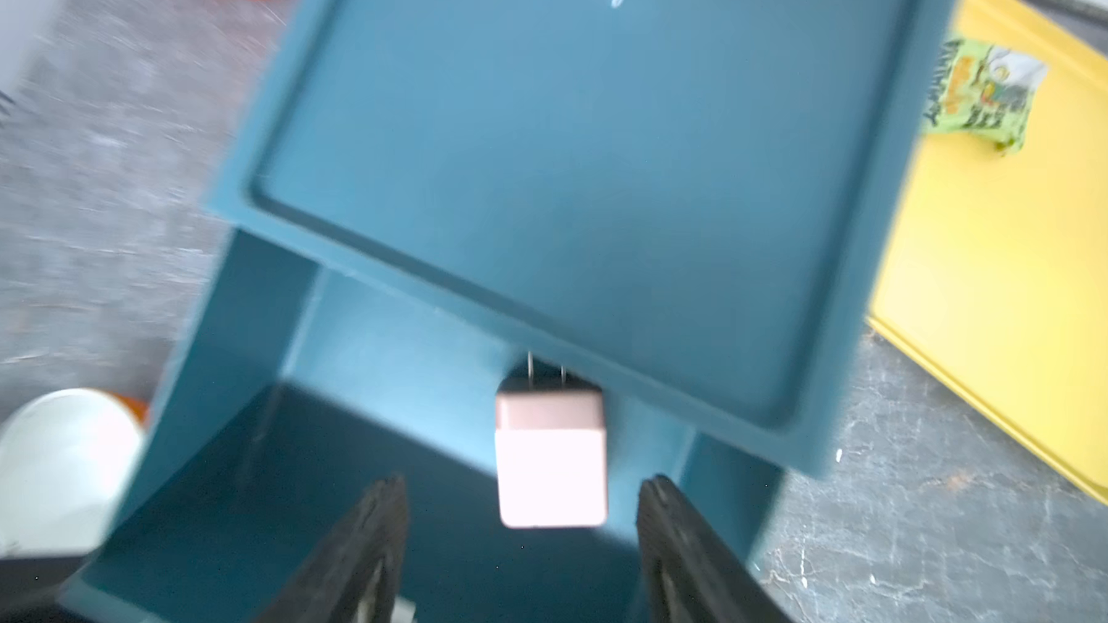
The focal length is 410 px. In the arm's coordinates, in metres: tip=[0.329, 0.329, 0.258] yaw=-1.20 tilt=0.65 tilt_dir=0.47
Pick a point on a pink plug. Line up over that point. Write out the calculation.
Pink plug: pixel (550, 470)
Going straight down, the gripper lands at: (534, 443)
Offset right in the picture: about 0.006 m
Offset up in the picture: about -0.009 m
Picture right, in the arm's axes = (cos(yaw), sin(yaw)) = (cos(-1.20), sin(-1.20)) = (0.362, -0.932)
Picture up, in the arm's axes = (-sin(yaw), cos(yaw)) = (0.932, 0.362)
Move = offset right * picture right + offset up * picture up = 0.006 * (0.362, -0.932) + (-0.009) * (0.932, 0.362) = (-0.006, -0.009) m
Target = tip + move = (0.329, 0.329) + (-0.006, -0.009) = (0.323, 0.320) m
Length of the move = sqrt((-0.006)^2 + (-0.009)^2) = 0.011 m
Lined up before moving (within 0.02 m)? 0.011 < 0.02, so yes
